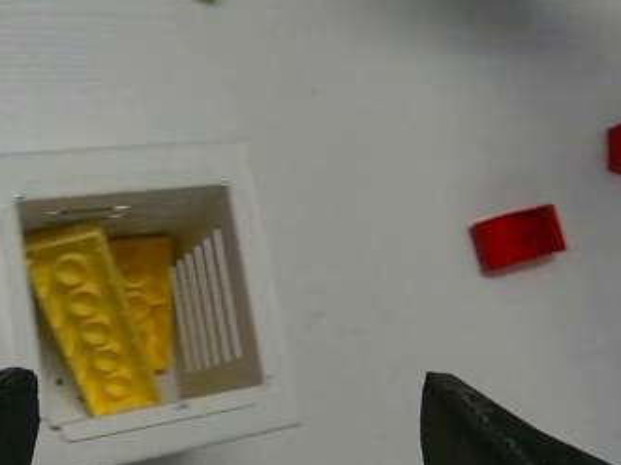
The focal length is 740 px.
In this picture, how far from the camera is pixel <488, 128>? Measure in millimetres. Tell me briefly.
Pixel <488, 128> appears at a camera distance of 506 mm.
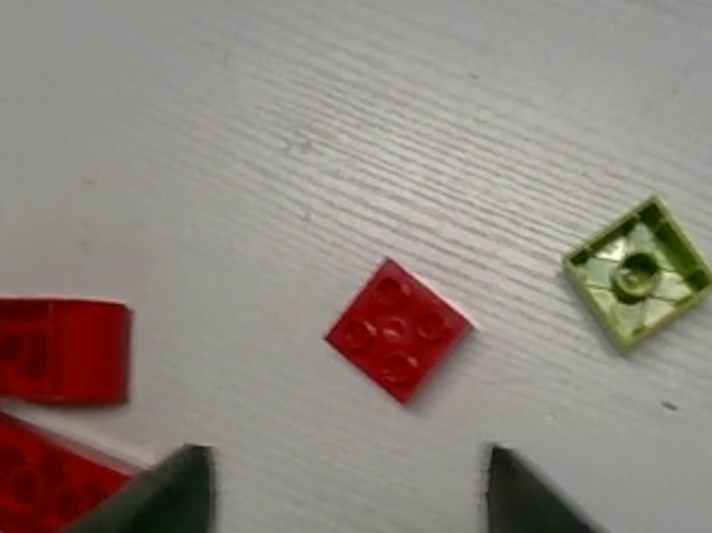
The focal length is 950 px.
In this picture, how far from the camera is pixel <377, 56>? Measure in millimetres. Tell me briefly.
Pixel <377, 56> appears at a camera distance of 312 mm.
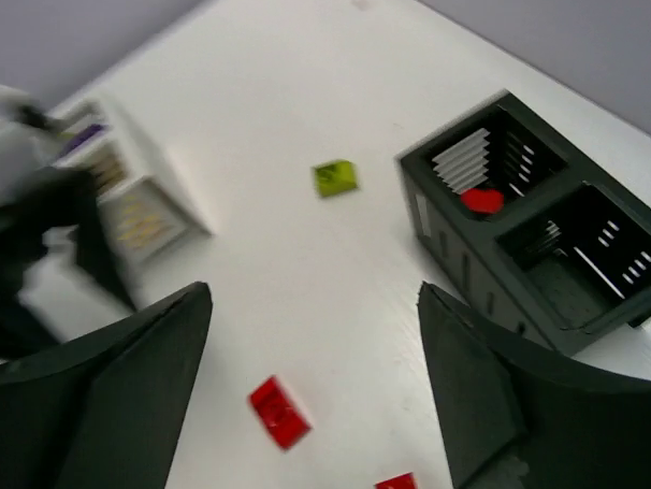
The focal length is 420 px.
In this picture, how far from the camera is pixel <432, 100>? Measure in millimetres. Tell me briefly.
Pixel <432, 100> appears at a camera distance of 535 mm.
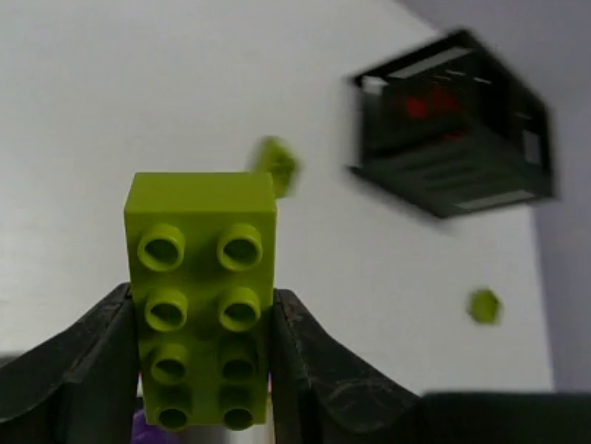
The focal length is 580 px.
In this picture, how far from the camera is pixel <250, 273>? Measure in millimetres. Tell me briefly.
Pixel <250, 273> appears at a camera distance of 126 mm.
